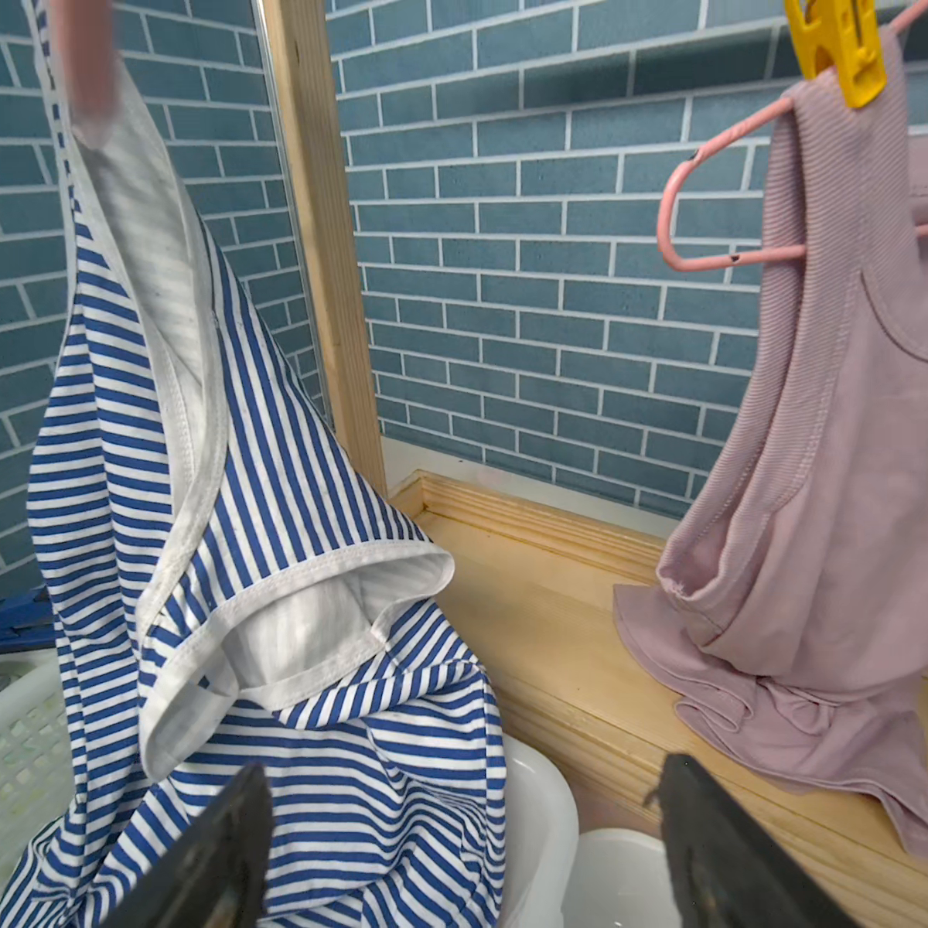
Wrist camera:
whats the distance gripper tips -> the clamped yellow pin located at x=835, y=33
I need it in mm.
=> Approx. 227 millimeters
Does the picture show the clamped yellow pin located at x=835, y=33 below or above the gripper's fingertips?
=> Above
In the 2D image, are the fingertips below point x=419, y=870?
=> No
